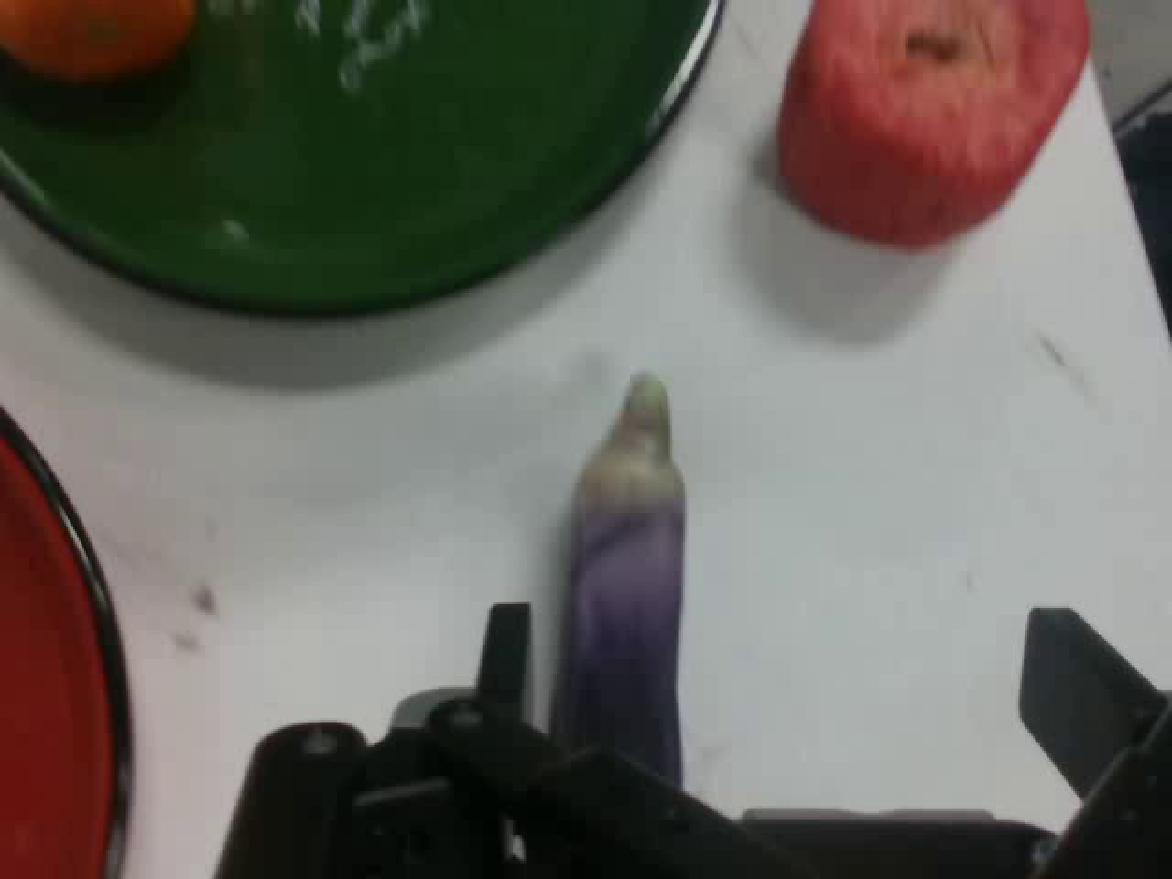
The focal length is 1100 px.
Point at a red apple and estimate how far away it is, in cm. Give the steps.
Pixel: (929, 110)
Endpoints: (779, 124), (1053, 124)
Apparent size = 1053 - 779 = 274 px
Real size ~ 6.7 cm
Distance from the camera = focal length * real size / apparent size = 1100 * 6.7 / 274 = 26.9 cm
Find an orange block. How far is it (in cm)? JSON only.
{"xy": [83, 32], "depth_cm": 28.6}
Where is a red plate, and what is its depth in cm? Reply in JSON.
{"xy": [48, 733], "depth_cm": 28.3}
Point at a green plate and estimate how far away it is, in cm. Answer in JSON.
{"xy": [403, 184], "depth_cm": 30.7}
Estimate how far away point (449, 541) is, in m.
0.303
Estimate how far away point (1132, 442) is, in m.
0.304
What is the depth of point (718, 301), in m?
0.310
